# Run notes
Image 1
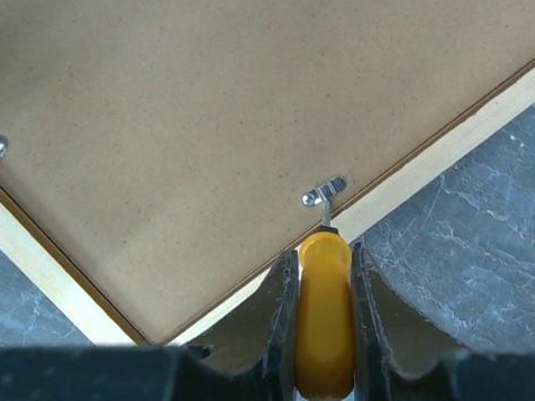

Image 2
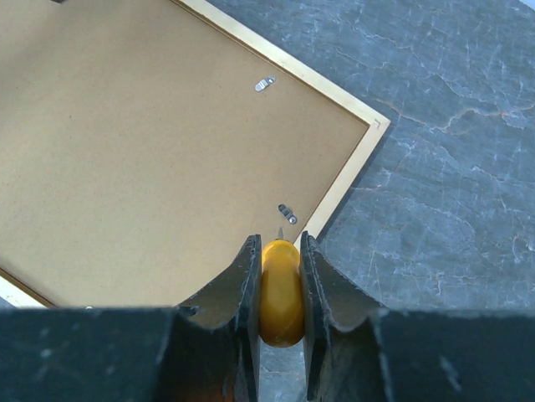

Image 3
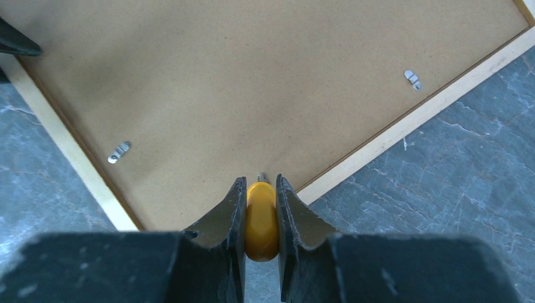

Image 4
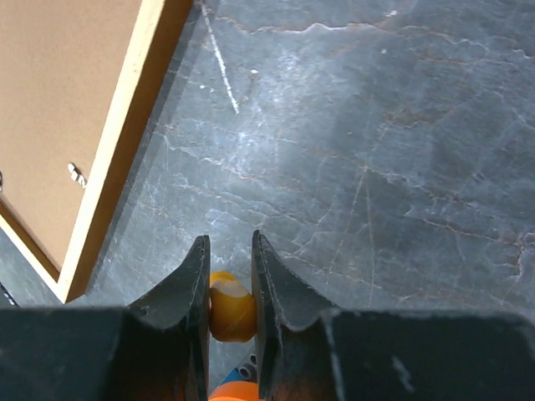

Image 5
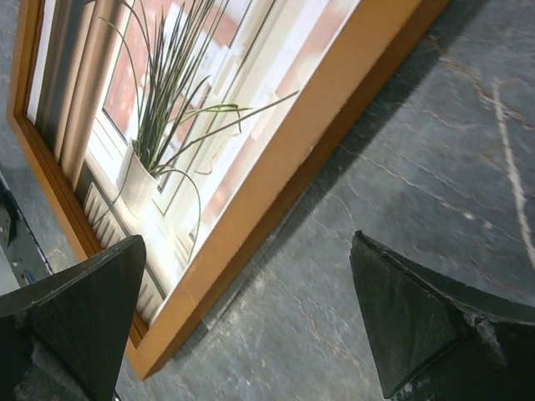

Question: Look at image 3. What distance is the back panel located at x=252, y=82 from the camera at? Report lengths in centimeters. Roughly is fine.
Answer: 25 cm.

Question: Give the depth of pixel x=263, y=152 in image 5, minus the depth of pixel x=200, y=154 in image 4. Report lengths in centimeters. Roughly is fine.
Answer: -5 cm.

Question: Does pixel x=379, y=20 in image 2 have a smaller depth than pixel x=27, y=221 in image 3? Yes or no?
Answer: No.

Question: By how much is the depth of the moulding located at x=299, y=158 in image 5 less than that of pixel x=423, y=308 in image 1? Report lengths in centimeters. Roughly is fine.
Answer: 11 cm.

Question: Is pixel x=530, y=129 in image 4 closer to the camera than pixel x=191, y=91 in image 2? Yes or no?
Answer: Yes.

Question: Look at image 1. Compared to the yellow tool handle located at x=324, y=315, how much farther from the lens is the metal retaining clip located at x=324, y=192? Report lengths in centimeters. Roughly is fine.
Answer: 15 cm.

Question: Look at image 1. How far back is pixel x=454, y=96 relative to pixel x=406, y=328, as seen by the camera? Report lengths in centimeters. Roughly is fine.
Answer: 16 cm.

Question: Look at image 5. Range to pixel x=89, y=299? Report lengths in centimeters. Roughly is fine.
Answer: 10 cm.

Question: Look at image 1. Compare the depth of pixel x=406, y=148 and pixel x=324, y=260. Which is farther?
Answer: Pixel x=406, y=148.

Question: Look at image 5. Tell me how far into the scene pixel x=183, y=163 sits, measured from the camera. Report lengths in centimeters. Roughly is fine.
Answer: 24 cm.

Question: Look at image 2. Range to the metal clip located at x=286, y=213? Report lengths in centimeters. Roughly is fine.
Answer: 35 cm.

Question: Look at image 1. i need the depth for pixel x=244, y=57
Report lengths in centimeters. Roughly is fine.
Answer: 23 cm.

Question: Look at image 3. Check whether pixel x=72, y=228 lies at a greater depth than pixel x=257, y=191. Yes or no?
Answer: Yes.

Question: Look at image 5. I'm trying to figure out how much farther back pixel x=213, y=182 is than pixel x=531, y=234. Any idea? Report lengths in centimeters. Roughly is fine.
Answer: 9 cm.

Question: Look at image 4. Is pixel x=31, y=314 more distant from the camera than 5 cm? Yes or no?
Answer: No.

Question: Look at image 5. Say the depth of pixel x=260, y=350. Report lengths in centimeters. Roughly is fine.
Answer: 23 cm.

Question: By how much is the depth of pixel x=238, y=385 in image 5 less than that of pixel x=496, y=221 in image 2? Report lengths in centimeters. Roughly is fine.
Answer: 11 cm.

